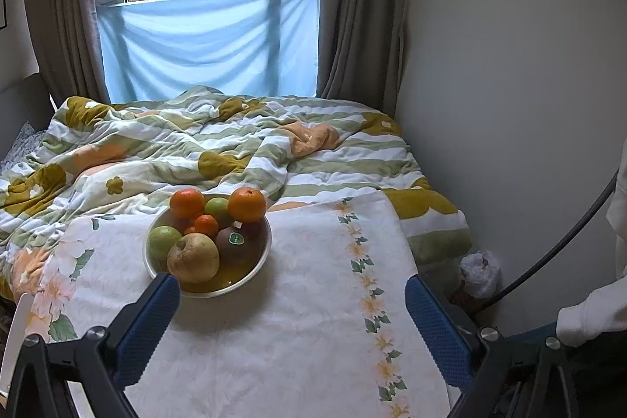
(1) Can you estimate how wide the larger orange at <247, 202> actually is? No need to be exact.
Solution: 6 cm
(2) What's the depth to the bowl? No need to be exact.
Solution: 36 cm
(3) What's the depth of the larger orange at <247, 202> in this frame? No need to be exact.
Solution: 38 cm
